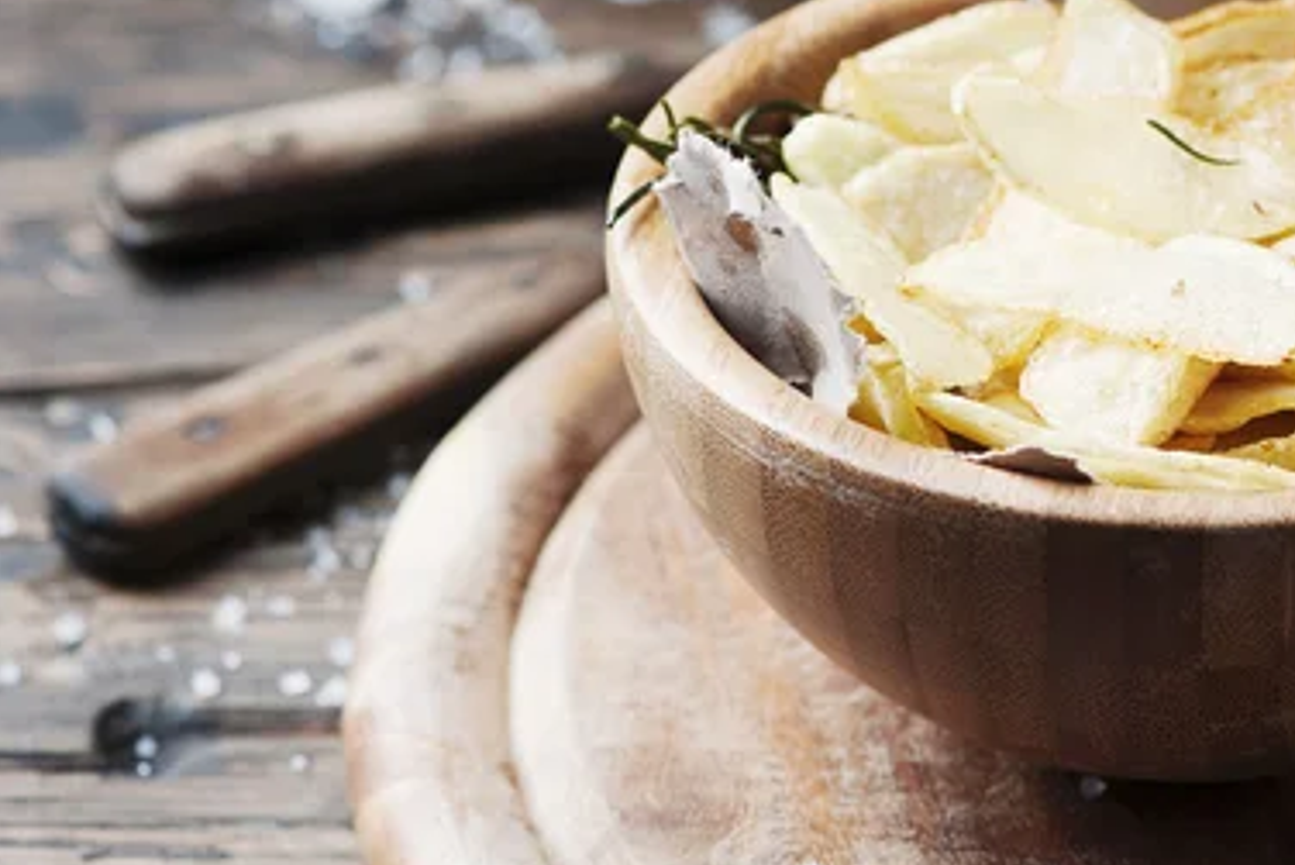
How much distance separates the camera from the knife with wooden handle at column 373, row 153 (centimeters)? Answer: 67.7 cm
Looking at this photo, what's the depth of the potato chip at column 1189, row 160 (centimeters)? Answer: 50.9 cm
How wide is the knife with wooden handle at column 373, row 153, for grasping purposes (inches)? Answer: 0.9 in
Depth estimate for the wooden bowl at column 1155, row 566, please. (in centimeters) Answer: 46.2 cm
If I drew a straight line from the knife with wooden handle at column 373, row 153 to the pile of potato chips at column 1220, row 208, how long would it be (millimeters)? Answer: 219 mm
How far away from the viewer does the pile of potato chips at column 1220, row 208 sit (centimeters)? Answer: 50.5 cm
